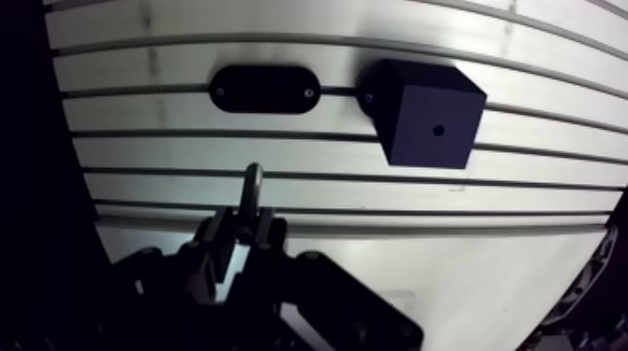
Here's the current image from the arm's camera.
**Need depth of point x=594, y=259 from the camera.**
It's about 493 millimeters away.

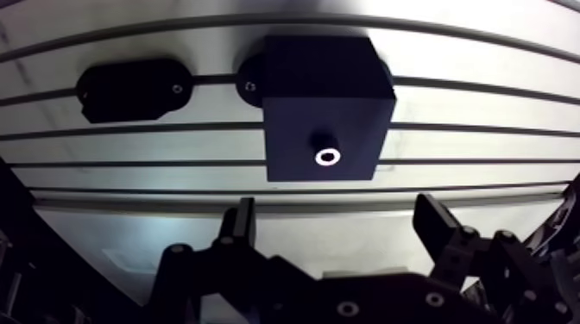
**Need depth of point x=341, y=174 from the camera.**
It's about 222 millimeters away.

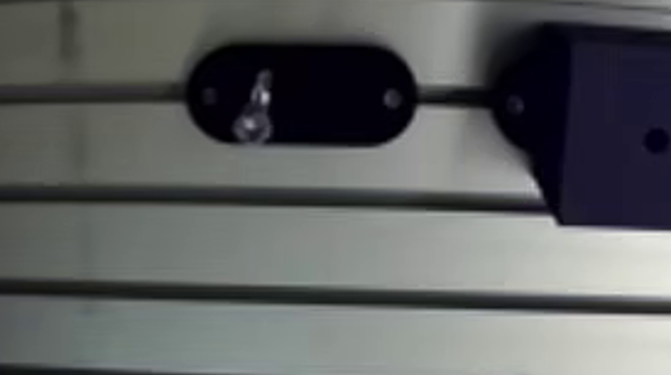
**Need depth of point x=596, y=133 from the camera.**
It's about 356 millimeters away.

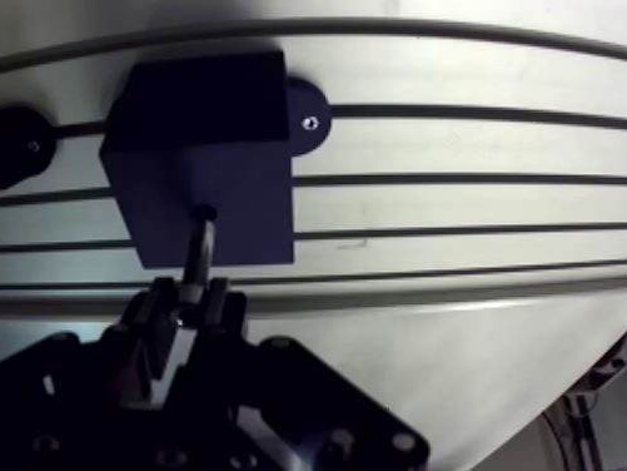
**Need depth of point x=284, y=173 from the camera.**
It's about 184 millimeters away.

